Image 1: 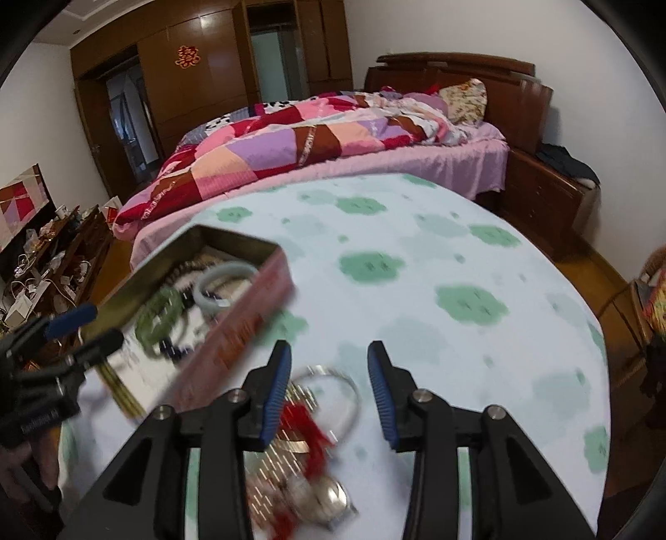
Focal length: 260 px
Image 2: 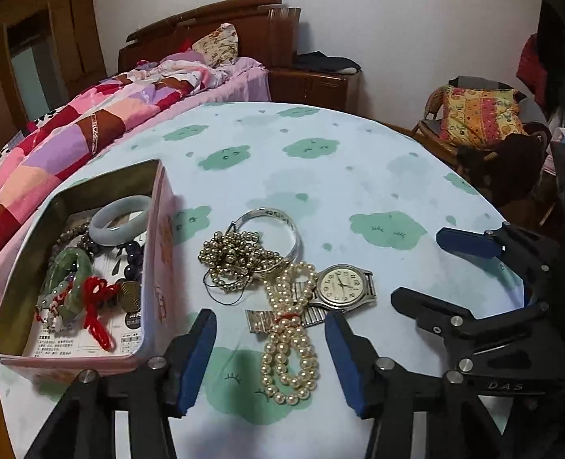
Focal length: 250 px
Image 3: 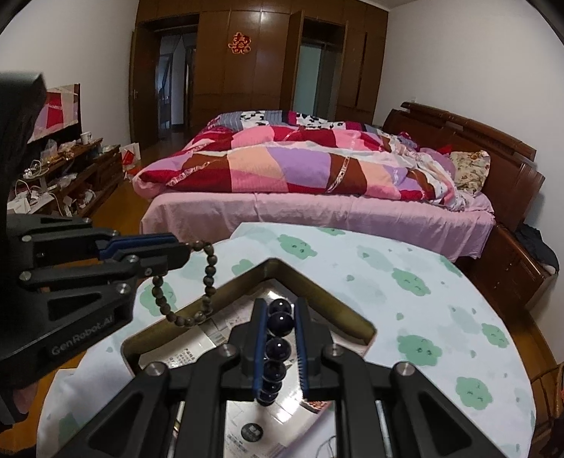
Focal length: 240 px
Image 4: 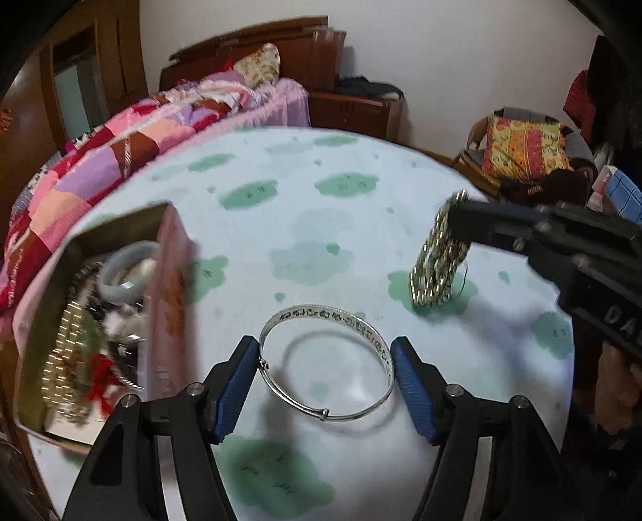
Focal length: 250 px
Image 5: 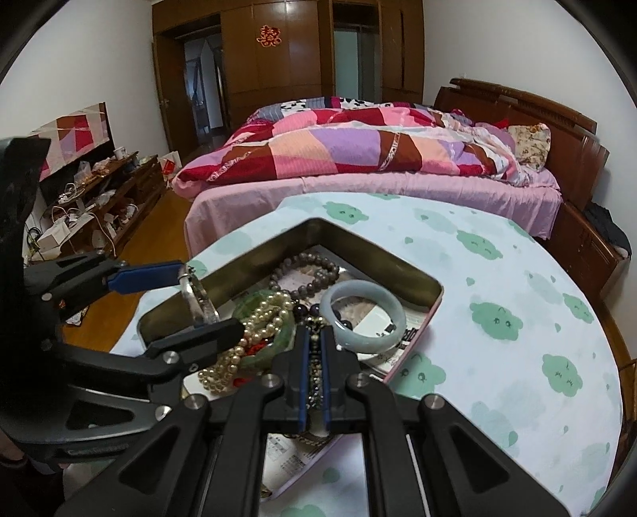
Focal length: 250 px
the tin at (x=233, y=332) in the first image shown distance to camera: 7.3 inches
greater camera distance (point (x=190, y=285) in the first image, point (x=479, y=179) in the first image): point (x=479, y=179) in the first image
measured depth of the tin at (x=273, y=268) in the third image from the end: 10.9 inches
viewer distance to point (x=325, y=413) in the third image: 6.4 inches
